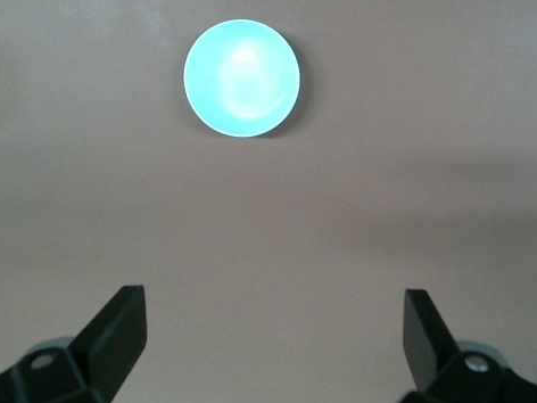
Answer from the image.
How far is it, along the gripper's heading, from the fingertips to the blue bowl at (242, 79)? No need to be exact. ~13 in
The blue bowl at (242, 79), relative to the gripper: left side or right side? left
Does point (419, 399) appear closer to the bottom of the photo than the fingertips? yes
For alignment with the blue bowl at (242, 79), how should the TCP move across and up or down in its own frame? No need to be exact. left by 2 in, up by 3 in
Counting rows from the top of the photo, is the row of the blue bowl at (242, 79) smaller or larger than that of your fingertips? smaller
